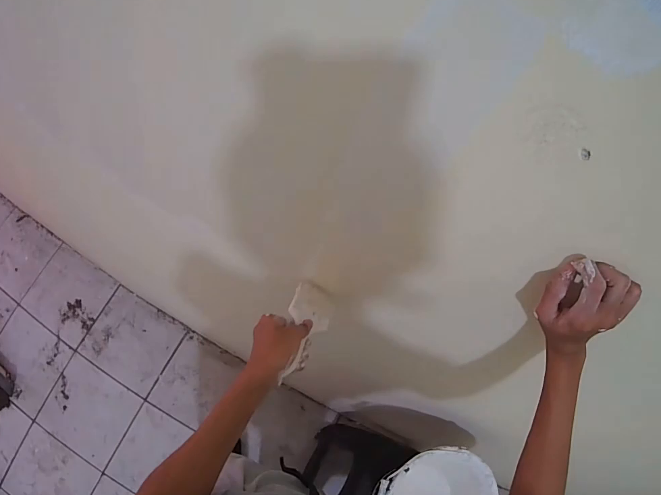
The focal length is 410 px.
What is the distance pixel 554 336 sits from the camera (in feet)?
1.197

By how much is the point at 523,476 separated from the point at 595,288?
0.227 metres

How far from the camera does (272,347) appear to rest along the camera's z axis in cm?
45.6

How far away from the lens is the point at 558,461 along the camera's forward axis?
353 mm

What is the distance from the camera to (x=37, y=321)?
47.35 inches

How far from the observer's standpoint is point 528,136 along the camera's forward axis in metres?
0.272

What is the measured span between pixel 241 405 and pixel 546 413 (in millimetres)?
331

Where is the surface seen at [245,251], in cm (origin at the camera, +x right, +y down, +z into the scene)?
(-13.2, 0.6, 63.9)

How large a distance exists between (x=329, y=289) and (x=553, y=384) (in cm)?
34.6

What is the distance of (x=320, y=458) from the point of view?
116.9 cm

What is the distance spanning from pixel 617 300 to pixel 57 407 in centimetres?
152.7

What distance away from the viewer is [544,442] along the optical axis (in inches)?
14.39

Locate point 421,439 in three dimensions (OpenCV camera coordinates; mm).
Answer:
(294, 610, 1201)

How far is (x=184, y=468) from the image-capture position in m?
0.356

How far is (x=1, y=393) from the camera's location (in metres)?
1.052

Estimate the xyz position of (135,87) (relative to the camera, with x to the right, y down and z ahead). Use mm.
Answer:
(-218, -184, 407)
